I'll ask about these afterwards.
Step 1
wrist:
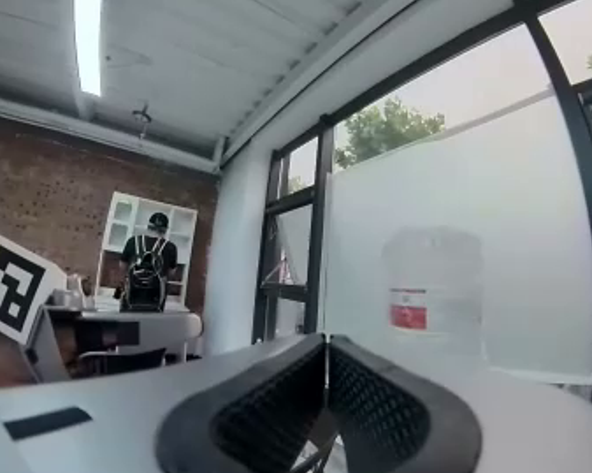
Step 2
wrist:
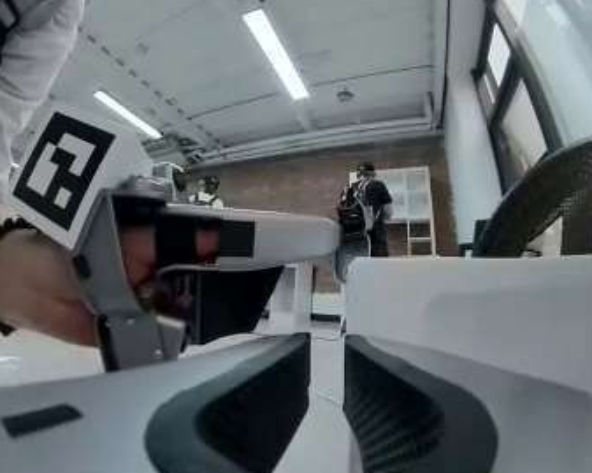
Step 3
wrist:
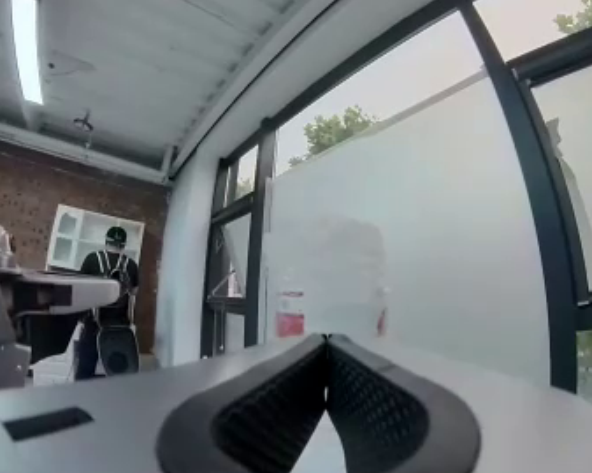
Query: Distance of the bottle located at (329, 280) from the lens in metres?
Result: 0.50 metres
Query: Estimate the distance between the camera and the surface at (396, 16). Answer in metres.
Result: 1.11 metres
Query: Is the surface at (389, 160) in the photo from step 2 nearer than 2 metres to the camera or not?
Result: Nope
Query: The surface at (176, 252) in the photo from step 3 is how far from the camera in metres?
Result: 2.72 metres
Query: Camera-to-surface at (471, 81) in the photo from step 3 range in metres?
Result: 0.85 metres
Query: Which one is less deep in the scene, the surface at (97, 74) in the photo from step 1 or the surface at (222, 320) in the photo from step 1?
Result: The surface at (97, 74) in the photo from step 1
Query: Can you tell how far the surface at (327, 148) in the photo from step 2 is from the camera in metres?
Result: 3.86 metres
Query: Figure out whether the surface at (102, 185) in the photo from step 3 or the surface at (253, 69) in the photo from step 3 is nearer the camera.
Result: The surface at (253, 69) in the photo from step 3
